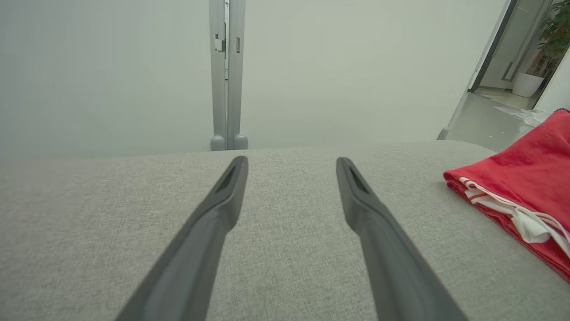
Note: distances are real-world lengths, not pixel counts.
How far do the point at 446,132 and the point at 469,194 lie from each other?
35.75 inches

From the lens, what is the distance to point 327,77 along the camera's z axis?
663 millimetres

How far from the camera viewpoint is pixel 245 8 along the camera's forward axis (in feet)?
1.631

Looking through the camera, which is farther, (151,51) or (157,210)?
(151,51)

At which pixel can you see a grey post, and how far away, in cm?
(226, 73), 56.2 cm

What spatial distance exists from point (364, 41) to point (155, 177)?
662 millimetres

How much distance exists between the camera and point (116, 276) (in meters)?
0.154

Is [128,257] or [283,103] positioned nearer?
[128,257]

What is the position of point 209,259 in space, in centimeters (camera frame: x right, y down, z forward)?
(-2.2, 2.9, 6.7)

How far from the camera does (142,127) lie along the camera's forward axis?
55.9cm

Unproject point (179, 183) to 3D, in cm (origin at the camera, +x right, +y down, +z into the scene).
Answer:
(-11.8, 2.6, 25.0)

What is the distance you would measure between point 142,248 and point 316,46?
0.609 meters

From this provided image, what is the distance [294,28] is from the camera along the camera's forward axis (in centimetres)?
55.7

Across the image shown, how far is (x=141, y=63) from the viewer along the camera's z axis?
1.595 feet

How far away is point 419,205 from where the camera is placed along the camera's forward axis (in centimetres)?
26.5

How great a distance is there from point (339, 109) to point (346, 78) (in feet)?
0.336

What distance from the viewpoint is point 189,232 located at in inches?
2.65

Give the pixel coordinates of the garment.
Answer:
(531, 185)

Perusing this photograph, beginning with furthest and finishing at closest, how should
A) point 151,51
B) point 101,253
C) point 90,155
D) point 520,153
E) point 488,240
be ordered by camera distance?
point 90,155 > point 151,51 > point 520,153 > point 488,240 > point 101,253
